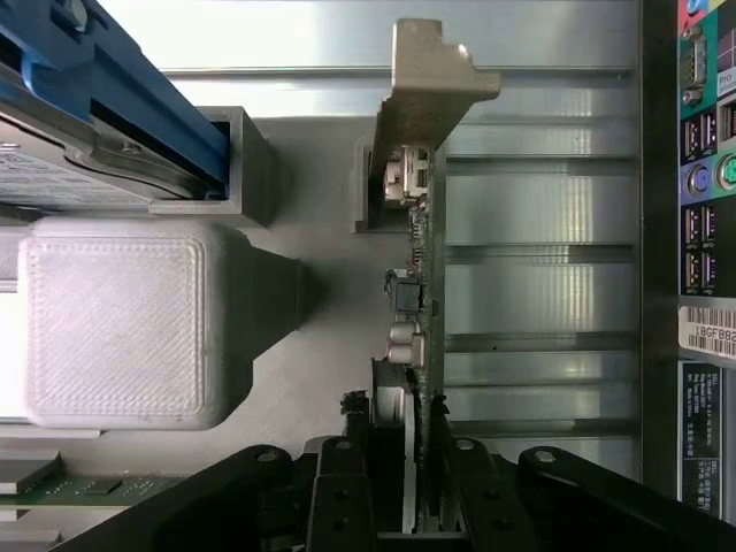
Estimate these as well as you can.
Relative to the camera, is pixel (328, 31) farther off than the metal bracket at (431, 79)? Yes
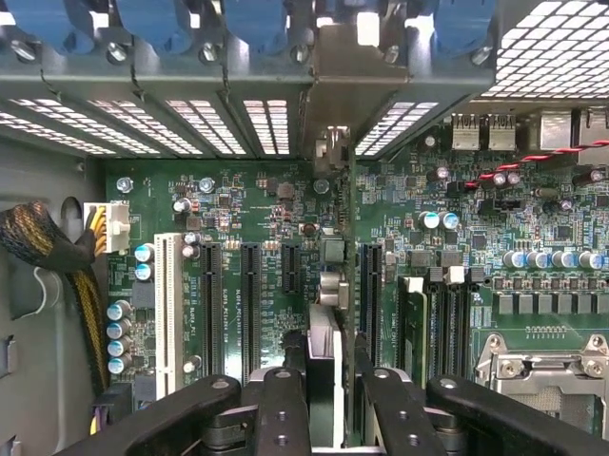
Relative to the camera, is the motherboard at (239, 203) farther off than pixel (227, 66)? Yes
